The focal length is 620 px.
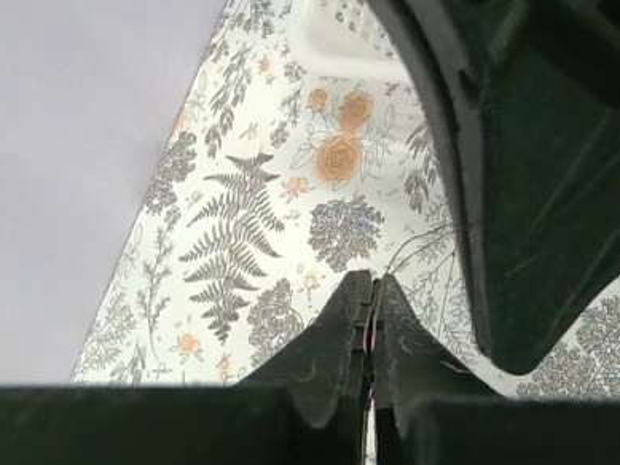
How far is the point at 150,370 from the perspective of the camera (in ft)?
1.748

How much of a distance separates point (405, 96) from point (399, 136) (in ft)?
0.106

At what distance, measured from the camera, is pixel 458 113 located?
0.134 metres

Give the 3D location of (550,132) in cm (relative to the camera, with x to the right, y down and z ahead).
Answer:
(5.3, -2.2, 13.1)

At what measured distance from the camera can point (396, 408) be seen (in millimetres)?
71

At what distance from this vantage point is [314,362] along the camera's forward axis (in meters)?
0.092

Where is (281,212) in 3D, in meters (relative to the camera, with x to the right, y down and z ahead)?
(-0.022, -0.016, 0.501)

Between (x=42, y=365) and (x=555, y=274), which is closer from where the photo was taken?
(x=555, y=274)

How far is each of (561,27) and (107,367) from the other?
0.519m

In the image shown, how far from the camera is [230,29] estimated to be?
57.9cm

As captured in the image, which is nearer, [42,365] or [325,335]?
[325,335]

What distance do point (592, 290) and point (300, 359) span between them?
0.290ft

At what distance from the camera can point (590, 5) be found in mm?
110

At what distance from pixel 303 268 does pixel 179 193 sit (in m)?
0.152

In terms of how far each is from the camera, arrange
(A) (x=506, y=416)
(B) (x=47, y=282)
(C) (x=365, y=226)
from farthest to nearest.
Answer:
1. (B) (x=47, y=282)
2. (C) (x=365, y=226)
3. (A) (x=506, y=416)

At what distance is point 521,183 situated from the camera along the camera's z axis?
5.30 inches

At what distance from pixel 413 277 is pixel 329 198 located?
0.096 m

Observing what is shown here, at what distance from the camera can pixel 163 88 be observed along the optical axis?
56.7cm

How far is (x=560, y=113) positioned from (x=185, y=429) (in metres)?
0.119

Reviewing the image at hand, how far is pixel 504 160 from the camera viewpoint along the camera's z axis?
13.2 centimetres

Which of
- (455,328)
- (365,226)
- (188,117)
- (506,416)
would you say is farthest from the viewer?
(188,117)

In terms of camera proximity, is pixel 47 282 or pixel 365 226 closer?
pixel 365 226

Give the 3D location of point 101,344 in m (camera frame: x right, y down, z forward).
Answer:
(-0.181, 0.098, 0.568)
